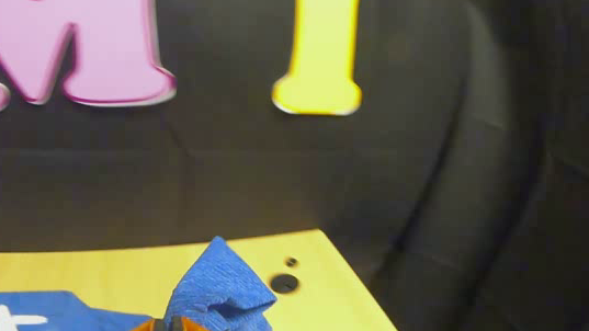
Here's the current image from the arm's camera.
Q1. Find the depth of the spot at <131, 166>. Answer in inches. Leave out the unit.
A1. 19.4

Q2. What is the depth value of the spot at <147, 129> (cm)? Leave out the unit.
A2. 47.2

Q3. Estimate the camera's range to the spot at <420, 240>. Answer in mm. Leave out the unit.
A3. 864

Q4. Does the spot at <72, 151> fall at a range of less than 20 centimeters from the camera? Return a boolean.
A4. false

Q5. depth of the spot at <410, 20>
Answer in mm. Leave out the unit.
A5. 580

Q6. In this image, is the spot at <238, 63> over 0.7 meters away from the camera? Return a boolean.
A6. false

